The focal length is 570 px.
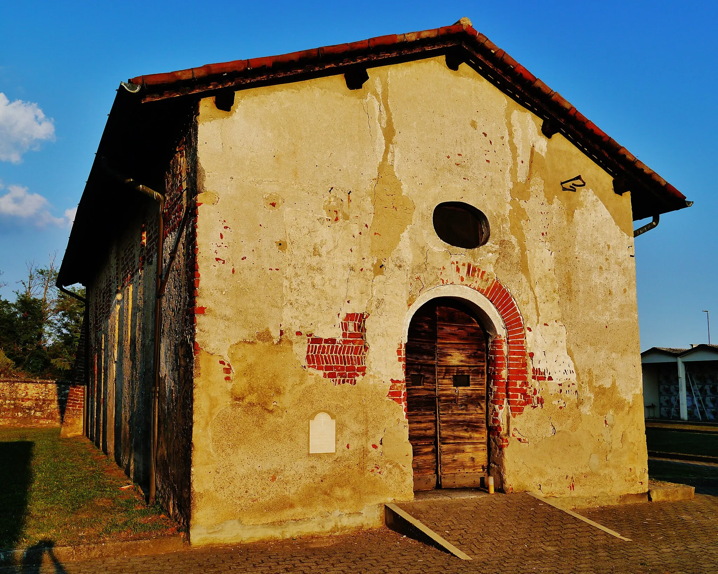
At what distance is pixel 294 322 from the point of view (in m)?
5.93

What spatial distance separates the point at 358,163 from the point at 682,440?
47.1ft

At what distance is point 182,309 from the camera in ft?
19.6

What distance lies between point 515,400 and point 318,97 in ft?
13.9

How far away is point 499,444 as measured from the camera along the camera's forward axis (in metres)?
6.86

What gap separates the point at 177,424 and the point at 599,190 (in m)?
6.29

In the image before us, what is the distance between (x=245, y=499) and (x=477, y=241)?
403 cm

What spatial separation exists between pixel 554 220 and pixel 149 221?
5427mm

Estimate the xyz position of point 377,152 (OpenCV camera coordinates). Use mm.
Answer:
(208, -1548, 6570)

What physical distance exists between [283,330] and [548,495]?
3.84 metres

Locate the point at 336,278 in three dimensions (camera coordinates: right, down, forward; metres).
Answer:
(-0.24, -0.09, 6.18)

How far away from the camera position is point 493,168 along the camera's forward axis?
23.8 ft

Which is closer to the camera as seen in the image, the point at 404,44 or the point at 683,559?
the point at 683,559

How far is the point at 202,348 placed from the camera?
18.0 feet

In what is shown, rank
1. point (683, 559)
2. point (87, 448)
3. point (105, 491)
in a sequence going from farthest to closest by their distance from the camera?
point (87, 448) → point (105, 491) → point (683, 559)

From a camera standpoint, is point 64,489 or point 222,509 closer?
point 222,509

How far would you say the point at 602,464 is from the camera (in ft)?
24.0

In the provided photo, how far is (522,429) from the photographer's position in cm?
689

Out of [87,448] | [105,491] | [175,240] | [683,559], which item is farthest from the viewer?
[87,448]

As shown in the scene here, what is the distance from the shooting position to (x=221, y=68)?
5637 mm

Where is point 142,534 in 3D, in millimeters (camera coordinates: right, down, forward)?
(-2037, 2329, 5375)

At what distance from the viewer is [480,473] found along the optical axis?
22.9 feet

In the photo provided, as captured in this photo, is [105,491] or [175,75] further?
[105,491]
